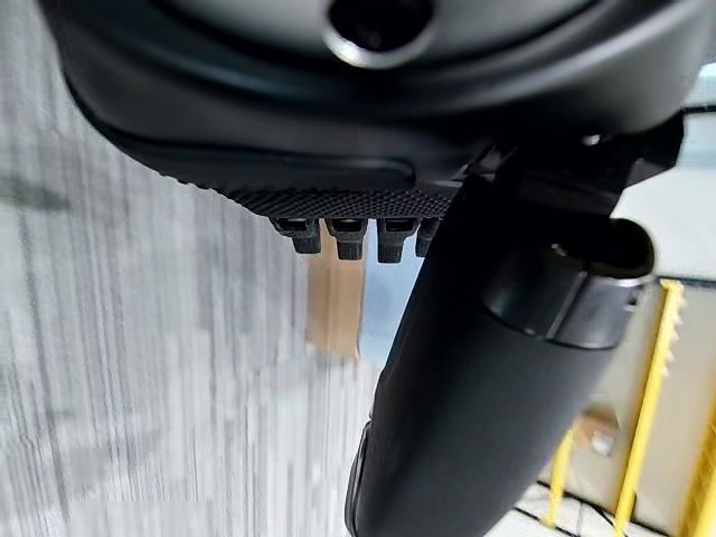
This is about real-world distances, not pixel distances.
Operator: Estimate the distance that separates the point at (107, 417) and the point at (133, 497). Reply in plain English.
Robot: The point at (133, 497) lies at a distance from the point at (107, 417) of about 17.0cm.
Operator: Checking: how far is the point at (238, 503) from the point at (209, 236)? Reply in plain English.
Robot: The estimated distance from the point at (209, 236) to the point at (238, 503) is 63.3cm.
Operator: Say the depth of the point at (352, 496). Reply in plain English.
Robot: The point at (352, 496) lies at roughly 8.9cm from the camera.
